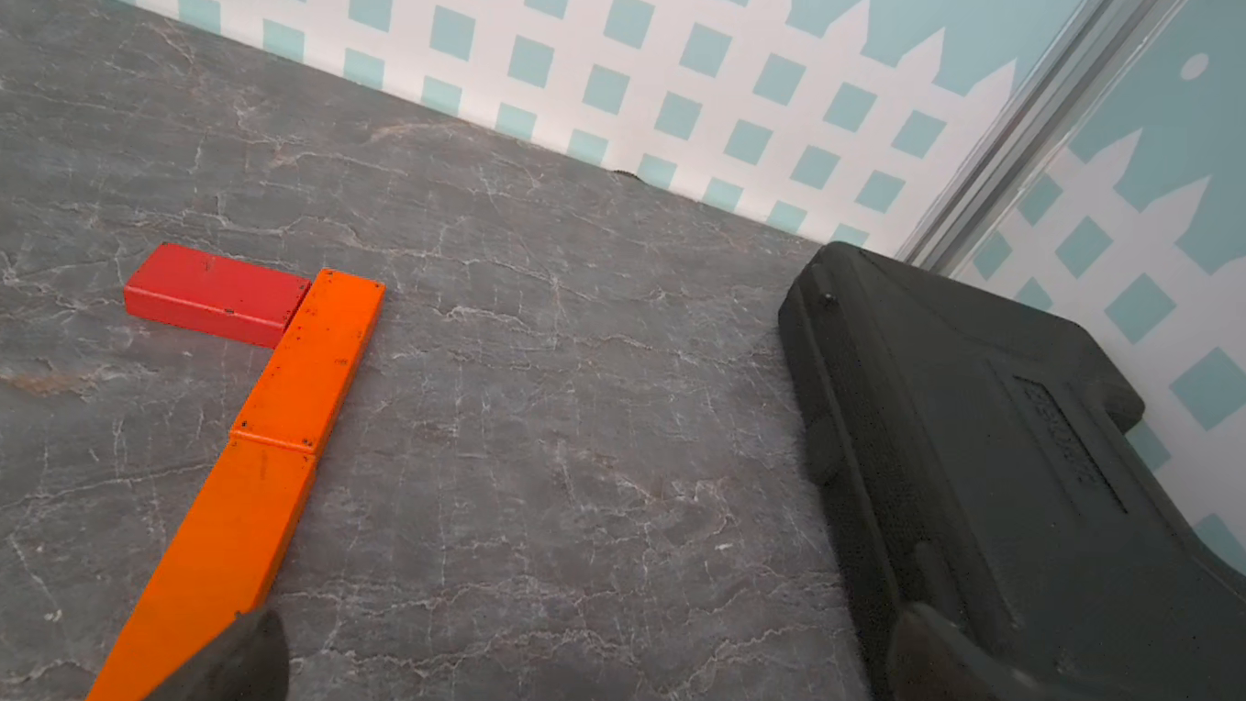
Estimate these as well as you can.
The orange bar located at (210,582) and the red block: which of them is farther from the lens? the red block
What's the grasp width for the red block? 0.032 m
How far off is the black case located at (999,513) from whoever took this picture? 0.232 m
